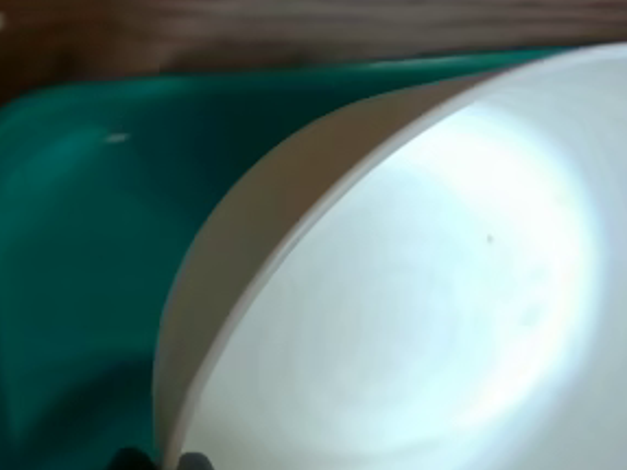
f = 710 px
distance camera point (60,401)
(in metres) 0.202 m
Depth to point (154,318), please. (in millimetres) 201 mm
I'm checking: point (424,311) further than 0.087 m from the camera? Yep
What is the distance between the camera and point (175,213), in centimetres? 19.3 cm
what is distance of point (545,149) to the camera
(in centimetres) 12.4 cm
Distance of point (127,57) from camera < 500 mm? Yep
